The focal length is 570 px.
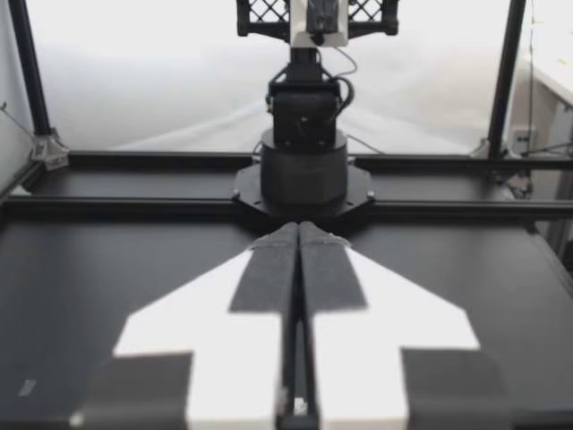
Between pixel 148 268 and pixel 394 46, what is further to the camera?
pixel 394 46

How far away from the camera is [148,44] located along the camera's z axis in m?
0.946

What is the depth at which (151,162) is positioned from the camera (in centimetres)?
93.9

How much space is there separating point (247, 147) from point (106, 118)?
251mm

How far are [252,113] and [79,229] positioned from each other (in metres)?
0.381

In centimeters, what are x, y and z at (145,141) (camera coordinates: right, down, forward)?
(-28.5, -12.8, 102.8)

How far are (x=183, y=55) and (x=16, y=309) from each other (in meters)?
0.518

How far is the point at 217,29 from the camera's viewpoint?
36.93 inches

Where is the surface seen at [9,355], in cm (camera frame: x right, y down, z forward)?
(-28.3, 13.8, 54.7)

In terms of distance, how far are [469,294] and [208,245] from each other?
321 mm

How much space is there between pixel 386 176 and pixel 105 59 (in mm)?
507

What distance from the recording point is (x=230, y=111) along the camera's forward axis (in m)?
1.007

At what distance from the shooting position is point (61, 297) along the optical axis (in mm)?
627

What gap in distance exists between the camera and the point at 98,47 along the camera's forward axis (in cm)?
94.5

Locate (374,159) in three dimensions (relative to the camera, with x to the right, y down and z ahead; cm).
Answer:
(11.6, -8.7, 93.9)

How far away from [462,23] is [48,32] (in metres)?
0.672

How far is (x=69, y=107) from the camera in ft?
3.254

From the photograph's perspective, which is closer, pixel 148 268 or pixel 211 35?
pixel 148 268

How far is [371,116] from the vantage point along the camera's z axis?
0.997 metres

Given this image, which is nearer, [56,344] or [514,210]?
[56,344]

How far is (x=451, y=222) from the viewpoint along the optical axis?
77.6 cm
